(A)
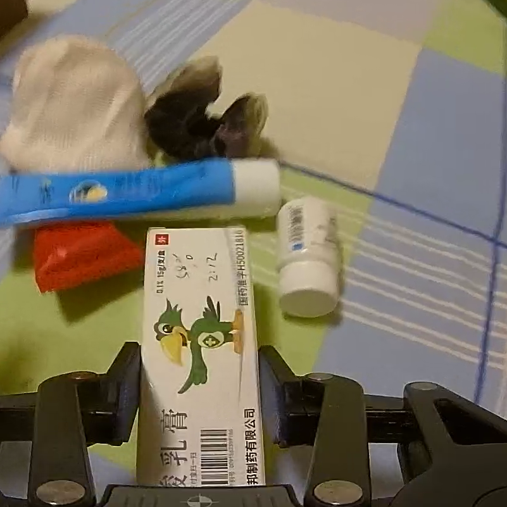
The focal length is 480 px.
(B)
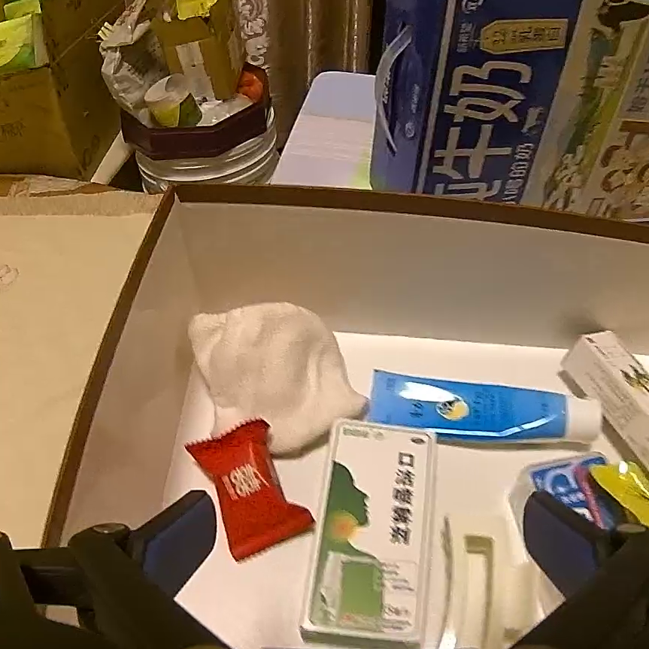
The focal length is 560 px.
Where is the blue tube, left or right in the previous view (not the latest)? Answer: left
